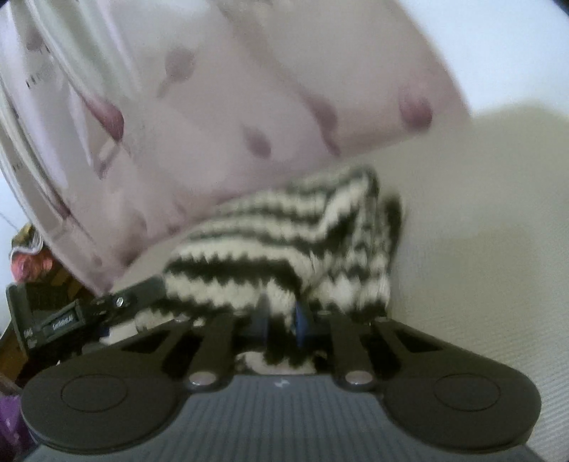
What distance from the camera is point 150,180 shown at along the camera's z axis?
587 mm

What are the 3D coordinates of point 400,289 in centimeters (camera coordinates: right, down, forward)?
(8.8, 3.9, 18.1)

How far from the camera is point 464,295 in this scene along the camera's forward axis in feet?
0.48

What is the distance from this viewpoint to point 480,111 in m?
0.32

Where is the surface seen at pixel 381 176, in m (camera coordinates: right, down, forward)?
(0.136, -0.081, 0.338)

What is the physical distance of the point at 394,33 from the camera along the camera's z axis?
0.29 meters

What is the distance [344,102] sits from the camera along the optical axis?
37.8 centimetres

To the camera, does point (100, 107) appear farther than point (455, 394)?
Yes

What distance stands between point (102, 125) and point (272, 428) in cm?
65.3

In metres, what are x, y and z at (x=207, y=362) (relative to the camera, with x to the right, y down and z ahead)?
(-0.019, 0.033, 0.062)

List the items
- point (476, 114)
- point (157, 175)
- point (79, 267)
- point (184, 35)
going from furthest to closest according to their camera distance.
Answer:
point (79, 267)
point (157, 175)
point (184, 35)
point (476, 114)

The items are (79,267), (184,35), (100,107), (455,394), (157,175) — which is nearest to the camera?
(455,394)

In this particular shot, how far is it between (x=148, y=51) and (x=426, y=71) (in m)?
0.52

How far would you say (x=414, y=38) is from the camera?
28.2 cm

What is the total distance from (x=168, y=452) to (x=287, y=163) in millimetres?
519

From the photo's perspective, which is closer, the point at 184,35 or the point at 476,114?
the point at 476,114

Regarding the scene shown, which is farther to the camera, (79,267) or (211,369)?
(79,267)

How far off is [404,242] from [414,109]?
276 millimetres

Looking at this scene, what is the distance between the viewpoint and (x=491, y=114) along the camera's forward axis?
30.1cm

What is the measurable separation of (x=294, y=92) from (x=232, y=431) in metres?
0.44

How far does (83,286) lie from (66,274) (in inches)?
4.38

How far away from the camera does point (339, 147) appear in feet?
1.45

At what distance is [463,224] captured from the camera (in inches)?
7.63
